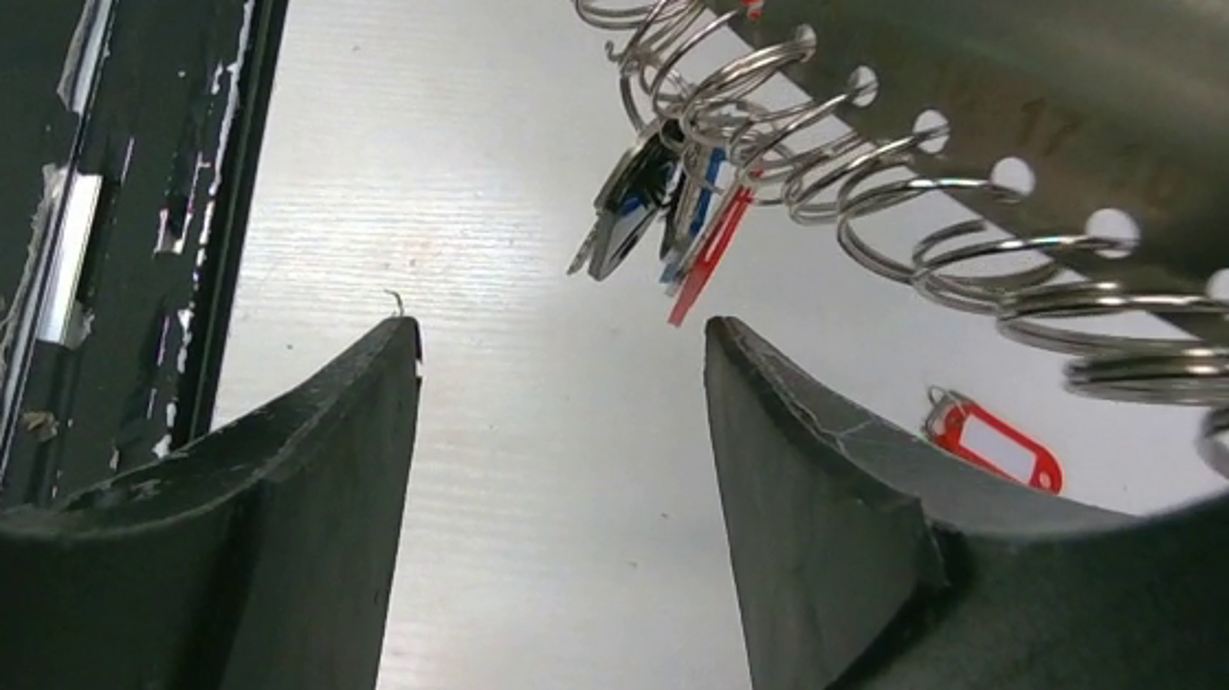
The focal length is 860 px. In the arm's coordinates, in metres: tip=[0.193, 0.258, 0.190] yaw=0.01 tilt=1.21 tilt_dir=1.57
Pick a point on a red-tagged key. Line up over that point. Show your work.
Red-tagged key: at (961, 429)
Going straight down, the gripper lands at: (547, 434)
Error right in the picture ≈ 0.156 m
Error up in the picture ≈ 0.001 m
Picture right, in the arm's axes = (cos(yaw), sin(yaw)) = (cos(0.01), sin(0.01)) = (1.000, 0.010)
Picture up, in the arm's axes = (-sin(yaw), cos(yaw)) = (-0.010, 1.000)
Move = error right × picture right + error up × picture up = 0.156 × (1.000, 0.010) + 0.001 × (-0.010, 1.000) = (0.156, 0.003) m
Target = tip + move = (0.193, 0.258) + (0.156, 0.003) = (0.349, 0.261) m
Distance to move = √(0.156² + 0.003²) = 0.156 m
Lined up to begin with (within 0.02 m)? 0.156 ≥ 0.02, so no
